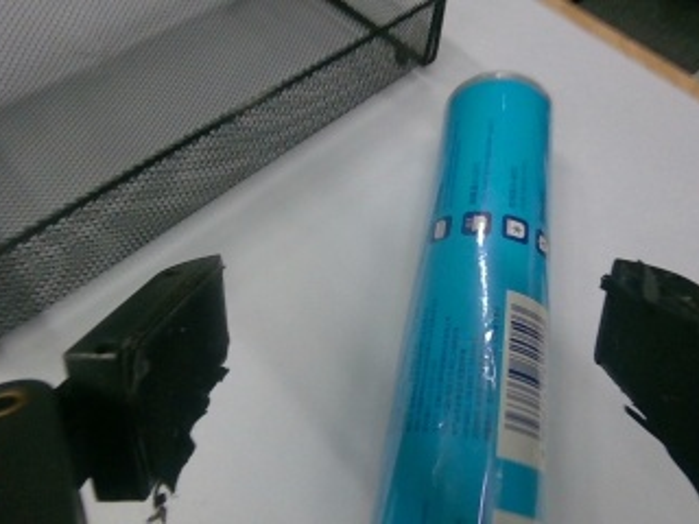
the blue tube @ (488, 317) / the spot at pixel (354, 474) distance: 9.0 cm.
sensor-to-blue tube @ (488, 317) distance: 17.4 cm.
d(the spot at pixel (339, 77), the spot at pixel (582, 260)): 16.1 cm.
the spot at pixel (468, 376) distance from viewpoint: 16.4 cm.
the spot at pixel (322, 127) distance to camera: 28.2 cm.
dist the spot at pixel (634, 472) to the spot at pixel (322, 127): 23.5 cm.
